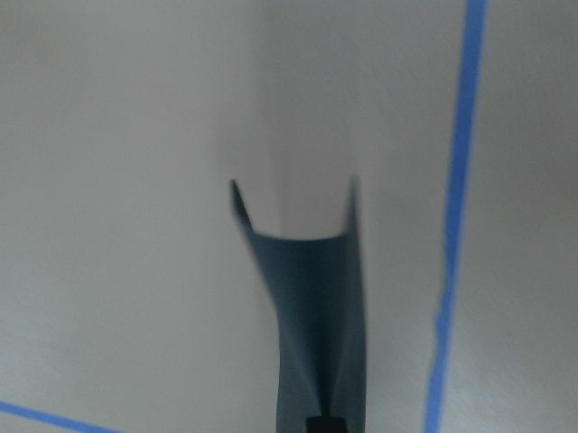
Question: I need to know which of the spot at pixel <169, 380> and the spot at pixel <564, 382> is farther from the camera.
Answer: The spot at pixel <169, 380>

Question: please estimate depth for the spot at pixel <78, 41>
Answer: 277 mm

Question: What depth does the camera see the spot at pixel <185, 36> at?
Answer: 258 mm

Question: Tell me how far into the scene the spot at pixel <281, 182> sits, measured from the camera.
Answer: 262 mm

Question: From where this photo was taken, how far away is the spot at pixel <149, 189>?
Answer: 287 mm

